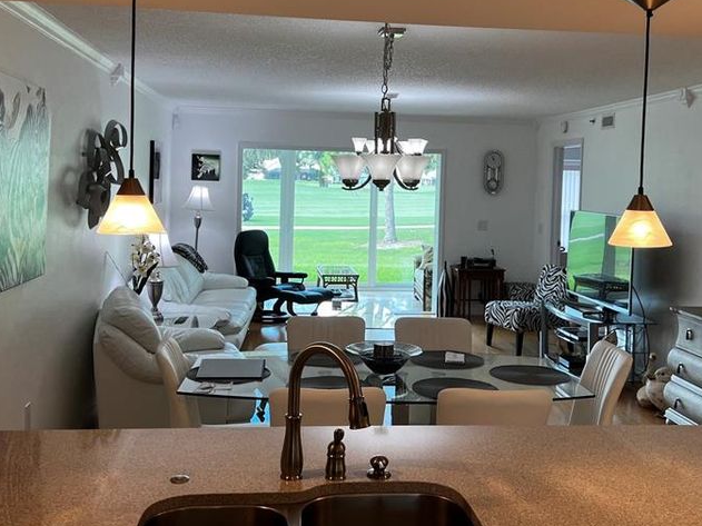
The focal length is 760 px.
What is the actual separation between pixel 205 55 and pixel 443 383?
2.86m

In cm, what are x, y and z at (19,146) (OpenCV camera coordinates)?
(-157, -56, 358)

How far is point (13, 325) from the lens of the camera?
3.70 metres

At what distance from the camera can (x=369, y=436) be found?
7.26ft

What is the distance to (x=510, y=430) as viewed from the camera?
2.30 meters

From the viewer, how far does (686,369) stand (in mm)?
5007

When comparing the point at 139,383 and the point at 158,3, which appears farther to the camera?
the point at 139,383

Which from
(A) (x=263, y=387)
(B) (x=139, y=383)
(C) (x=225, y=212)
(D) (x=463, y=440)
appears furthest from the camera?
(C) (x=225, y=212)

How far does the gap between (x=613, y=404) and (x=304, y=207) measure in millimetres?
6926

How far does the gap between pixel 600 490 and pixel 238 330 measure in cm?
520

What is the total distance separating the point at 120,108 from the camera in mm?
5919

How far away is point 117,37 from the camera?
14.5 ft

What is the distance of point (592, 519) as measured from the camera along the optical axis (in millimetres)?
1719

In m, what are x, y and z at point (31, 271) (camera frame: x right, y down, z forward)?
(-1.60, 0.04, 3.83)

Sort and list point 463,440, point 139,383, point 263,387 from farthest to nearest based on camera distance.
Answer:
point 139,383, point 263,387, point 463,440

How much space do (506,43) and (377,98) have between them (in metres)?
3.12

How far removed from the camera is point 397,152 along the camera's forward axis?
5.16m

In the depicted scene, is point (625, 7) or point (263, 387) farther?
point (263, 387)

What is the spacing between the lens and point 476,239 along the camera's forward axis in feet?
31.7

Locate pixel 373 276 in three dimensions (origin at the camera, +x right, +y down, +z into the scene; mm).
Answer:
(316, 181, 10675)

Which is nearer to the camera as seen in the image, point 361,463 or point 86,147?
point 361,463

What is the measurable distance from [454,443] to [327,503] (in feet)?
1.59

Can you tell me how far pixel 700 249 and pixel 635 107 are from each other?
5.63 ft
